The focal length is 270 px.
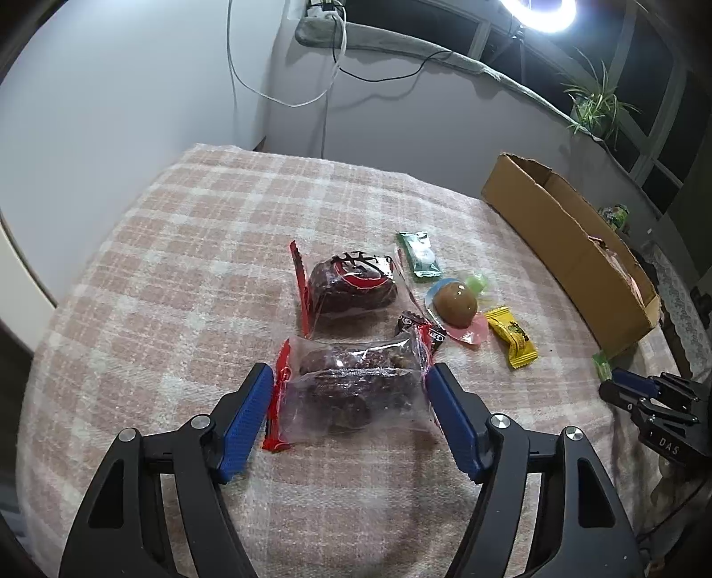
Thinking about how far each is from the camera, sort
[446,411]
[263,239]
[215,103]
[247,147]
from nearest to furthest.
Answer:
[446,411]
[263,239]
[215,103]
[247,147]

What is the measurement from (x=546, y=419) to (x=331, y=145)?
684 millimetres

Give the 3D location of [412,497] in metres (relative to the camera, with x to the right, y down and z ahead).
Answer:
(0.027, 0.089, 0.094)

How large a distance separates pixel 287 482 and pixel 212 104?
427 millimetres

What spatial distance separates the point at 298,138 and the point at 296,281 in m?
0.591

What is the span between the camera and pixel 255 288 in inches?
5.85

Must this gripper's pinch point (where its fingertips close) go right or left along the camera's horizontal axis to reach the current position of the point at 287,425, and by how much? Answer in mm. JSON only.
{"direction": "left", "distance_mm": 24}

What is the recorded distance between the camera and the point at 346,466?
0.100 m

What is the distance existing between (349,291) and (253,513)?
0.109 m

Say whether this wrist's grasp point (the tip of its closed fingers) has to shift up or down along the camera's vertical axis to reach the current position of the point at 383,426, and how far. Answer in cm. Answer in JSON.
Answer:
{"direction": "down", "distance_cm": 2.3}

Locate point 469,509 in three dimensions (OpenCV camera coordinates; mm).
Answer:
(56, 102, 92)

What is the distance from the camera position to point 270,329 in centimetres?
13.5

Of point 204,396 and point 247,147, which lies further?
point 247,147

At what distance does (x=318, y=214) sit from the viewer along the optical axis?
19.9 cm

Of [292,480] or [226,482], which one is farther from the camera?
[292,480]

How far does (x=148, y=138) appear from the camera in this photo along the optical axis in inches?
6.97

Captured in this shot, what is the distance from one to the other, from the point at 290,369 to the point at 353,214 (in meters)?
0.145

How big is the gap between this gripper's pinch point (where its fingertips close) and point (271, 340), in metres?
0.041

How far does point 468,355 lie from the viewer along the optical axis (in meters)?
0.151

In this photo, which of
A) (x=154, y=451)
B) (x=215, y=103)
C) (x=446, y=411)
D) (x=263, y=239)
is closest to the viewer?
(x=154, y=451)

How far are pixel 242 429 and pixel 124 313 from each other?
0.355 ft

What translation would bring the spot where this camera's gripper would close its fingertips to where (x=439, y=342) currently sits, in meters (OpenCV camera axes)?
(0.050, -0.009, 0.016)

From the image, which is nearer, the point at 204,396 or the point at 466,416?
the point at 466,416

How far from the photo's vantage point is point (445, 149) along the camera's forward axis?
1.959ft

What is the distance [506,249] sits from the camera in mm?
233

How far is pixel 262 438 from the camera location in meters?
0.100

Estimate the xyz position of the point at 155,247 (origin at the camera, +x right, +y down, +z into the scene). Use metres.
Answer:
(-0.131, -0.033, 0.149)
